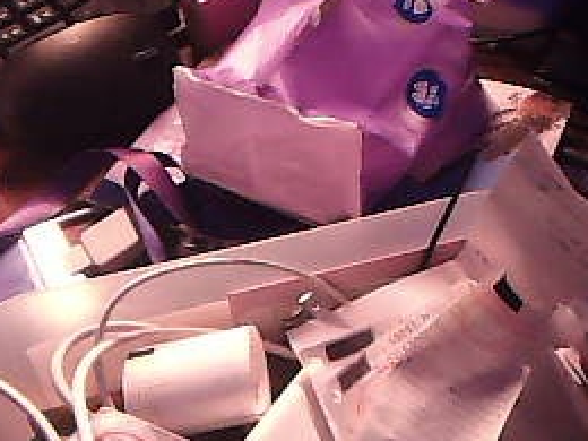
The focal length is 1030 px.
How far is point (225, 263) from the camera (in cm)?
38.2
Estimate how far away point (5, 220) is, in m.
0.50
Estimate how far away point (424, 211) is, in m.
0.40
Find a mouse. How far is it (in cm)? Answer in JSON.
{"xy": [80, 89], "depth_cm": 52.2}
